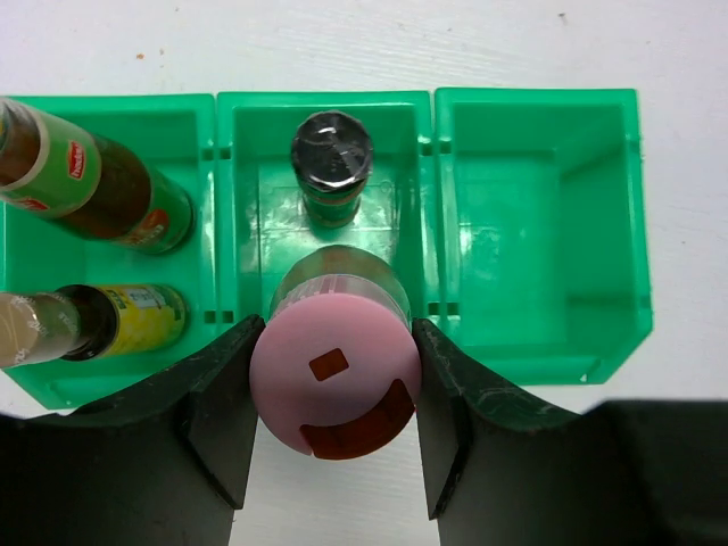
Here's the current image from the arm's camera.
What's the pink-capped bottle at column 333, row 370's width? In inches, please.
1.7 inches
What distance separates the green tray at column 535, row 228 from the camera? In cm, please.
32.7 centimeters
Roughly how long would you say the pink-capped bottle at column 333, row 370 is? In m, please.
0.067 meters
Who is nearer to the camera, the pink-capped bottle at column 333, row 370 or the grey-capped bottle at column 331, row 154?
the pink-capped bottle
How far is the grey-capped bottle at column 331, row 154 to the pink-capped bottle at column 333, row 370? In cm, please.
12.8 centimeters
